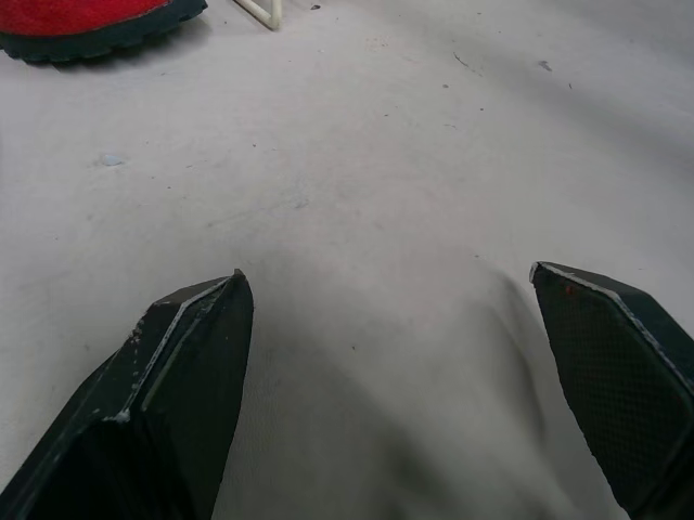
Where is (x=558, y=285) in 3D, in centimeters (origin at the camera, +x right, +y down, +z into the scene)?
(4.3, 0.6, 8.7)

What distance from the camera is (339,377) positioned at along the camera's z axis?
0.10 meters

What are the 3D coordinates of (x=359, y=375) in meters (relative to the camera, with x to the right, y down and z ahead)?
(0.002, 0.027, 0.096)

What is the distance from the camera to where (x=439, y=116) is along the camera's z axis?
6.04 inches

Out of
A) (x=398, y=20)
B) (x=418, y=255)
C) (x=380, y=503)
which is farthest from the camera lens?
(x=398, y=20)

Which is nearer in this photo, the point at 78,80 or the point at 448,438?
the point at 448,438

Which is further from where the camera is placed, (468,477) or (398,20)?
(398,20)

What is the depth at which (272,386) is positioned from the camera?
0.09 metres

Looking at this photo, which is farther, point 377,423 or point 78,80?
point 78,80

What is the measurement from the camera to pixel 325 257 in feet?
0.37

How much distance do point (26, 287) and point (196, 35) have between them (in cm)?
11.8

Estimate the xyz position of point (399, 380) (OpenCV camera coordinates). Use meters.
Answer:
(0.011, 0.028, 0.095)

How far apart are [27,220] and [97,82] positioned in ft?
0.20

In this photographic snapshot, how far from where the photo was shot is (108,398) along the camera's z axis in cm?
5.7

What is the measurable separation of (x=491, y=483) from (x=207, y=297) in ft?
0.22

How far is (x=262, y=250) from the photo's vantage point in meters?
0.11

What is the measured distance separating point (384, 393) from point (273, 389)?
0.079 feet

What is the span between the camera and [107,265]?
0.348ft

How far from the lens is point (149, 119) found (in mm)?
138

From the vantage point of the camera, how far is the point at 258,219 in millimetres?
119

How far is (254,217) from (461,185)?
0.210 ft

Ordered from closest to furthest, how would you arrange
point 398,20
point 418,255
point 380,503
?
point 380,503
point 418,255
point 398,20
